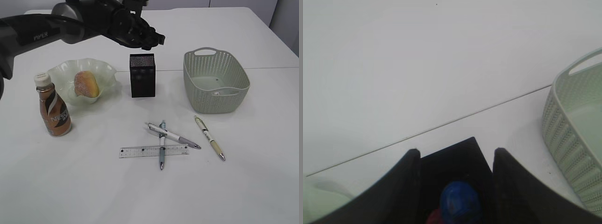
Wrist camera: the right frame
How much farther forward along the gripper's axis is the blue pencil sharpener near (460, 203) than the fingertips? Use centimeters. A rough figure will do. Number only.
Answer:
7
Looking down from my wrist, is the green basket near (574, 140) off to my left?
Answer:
No
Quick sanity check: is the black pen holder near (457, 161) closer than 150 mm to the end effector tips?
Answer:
Yes
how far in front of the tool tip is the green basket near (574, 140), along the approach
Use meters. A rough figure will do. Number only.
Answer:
0.09
